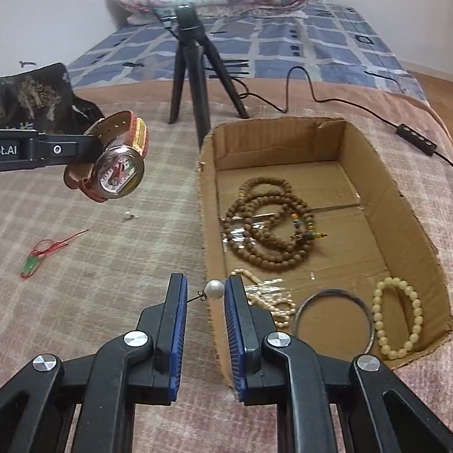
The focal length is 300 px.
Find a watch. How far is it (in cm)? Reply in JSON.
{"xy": [116, 172], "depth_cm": 15.6}
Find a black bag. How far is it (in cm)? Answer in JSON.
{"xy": [41, 100], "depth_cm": 36.7}
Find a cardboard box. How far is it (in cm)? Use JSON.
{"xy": [376, 238], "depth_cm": 25.6}
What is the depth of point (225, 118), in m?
0.44
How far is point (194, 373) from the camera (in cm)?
20.7
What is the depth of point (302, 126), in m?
0.31
